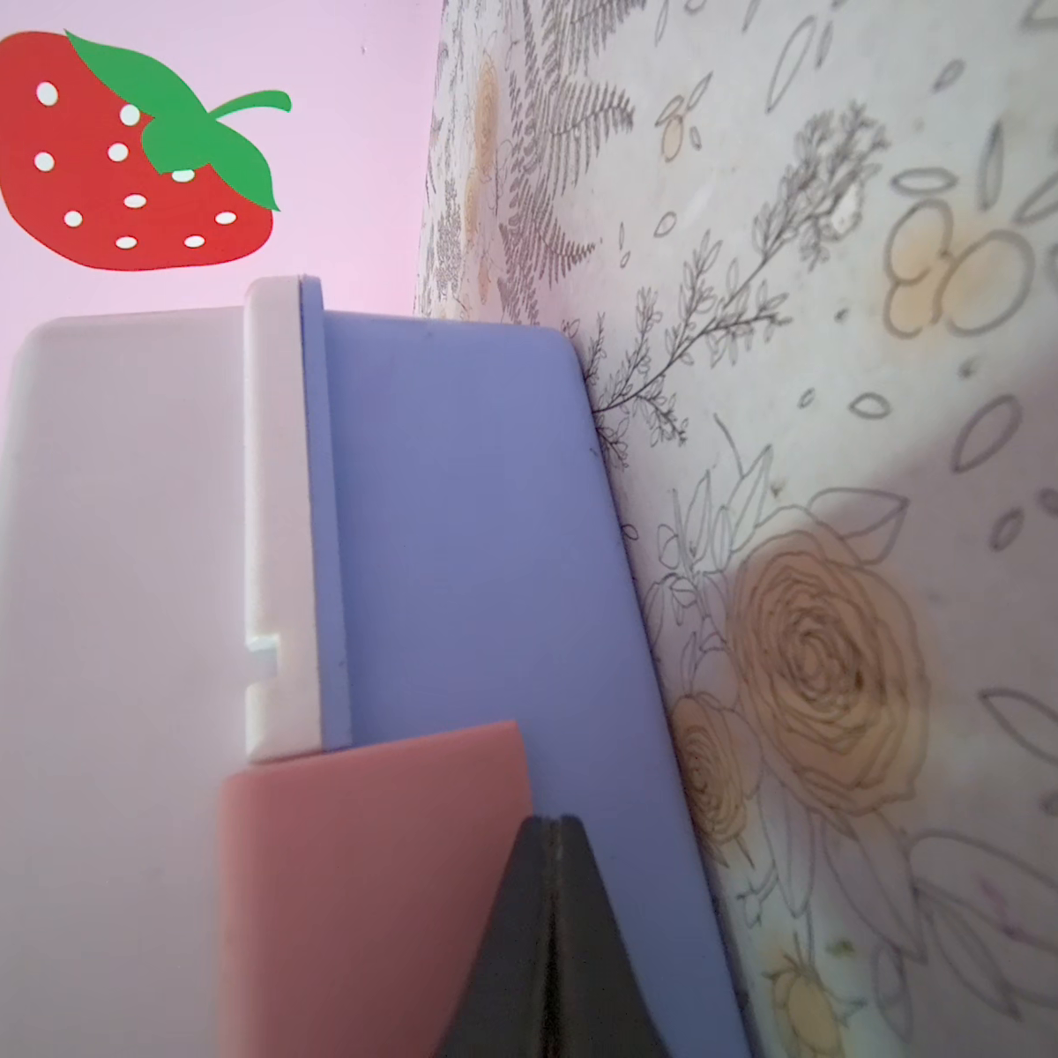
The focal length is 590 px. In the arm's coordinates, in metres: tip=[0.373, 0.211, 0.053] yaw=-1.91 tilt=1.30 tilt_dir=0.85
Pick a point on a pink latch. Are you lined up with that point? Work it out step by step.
Pink latch: at (355, 870)
Where the gripper would land if lowered straight down: (544, 854)
Error right in the picture ~ 0.001 m
Error up in the picture ~ 0.005 m, after correcting for the viewing angle (in raw pixels, the point is below the landing spot)
Picture right, in the arm's axes = (cos(yaw), sin(yaw)) = (cos(-1.91), sin(-1.91)) = (-0.333, -0.943)
Picture up, in the arm's axes = (-sin(yaw), cos(yaw)) = (0.943, -0.333)
Move = error right * picture right + error up * picture up = 0.001 * (-0.333, -0.943) + 0.005 * (0.943, -0.333) = (0.004, -0.003) m
Goal = tip + move = (0.373, 0.211) + (0.004, -0.003) = (0.377, 0.208) m
Distance to move = sqrt(0.004**2 + (-0.003)**2) = 0.005 m
Lined up (within 0.02 m)? 0.005 < 0.02, so yes
